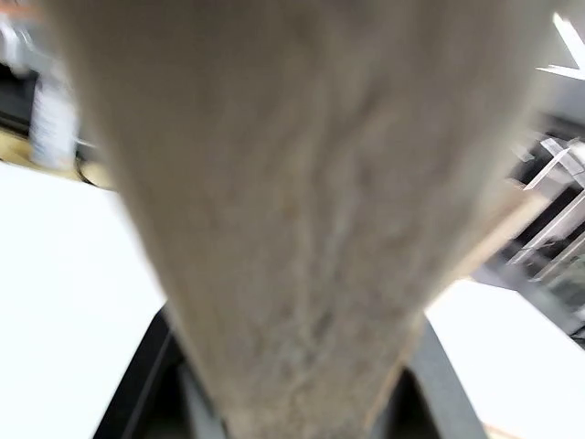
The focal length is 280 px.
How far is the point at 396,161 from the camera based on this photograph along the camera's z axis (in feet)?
0.118

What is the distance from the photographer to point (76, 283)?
0.750 feet

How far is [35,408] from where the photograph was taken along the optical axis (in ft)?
0.511

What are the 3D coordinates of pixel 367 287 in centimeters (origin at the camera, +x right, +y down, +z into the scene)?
(1.3, 1.0, 4.5)

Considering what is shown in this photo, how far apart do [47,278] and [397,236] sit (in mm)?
278

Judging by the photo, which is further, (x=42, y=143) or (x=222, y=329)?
(x=42, y=143)

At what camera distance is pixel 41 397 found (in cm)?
16.1

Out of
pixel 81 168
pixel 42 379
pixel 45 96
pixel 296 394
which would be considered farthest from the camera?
pixel 81 168

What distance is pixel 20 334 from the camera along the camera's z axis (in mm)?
181

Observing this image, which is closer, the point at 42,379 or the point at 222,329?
the point at 222,329

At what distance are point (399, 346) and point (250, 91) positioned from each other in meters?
0.051

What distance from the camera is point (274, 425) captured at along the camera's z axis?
0.067 metres

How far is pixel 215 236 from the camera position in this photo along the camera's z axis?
1.59 inches

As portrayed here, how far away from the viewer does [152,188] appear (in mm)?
37

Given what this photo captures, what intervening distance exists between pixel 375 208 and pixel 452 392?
0.039 metres

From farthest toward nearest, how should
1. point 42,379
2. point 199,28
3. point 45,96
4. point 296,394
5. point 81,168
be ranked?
point 81,168 → point 45,96 → point 42,379 → point 296,394 → point 199,28

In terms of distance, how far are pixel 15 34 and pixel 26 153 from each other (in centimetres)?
18.2

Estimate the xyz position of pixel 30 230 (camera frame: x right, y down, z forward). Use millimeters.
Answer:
(-231, 4, 245)

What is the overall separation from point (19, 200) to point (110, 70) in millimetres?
334

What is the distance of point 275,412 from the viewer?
62 mm

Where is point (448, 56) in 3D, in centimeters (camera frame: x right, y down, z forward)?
(1.9, -2.1, 3.4)

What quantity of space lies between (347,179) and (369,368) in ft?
0.131

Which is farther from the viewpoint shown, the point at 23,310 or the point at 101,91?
the point at 23,310
